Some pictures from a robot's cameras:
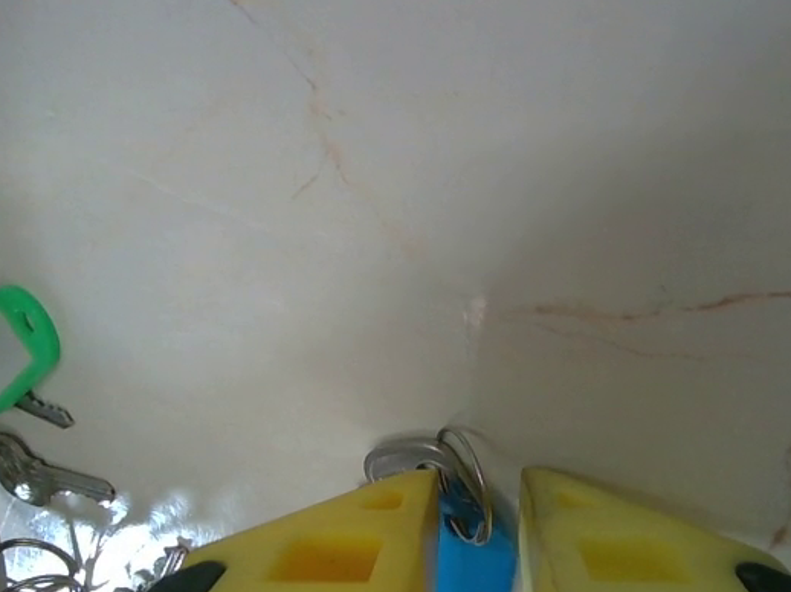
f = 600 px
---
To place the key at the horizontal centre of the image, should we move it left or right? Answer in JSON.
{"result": "right"}
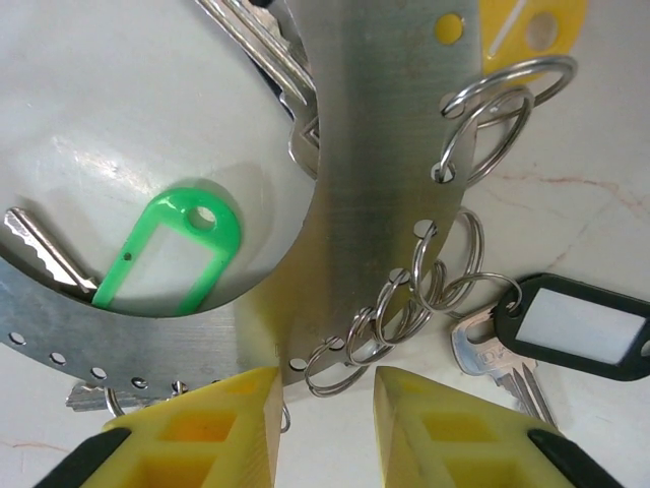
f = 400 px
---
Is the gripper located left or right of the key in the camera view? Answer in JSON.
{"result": "left"}
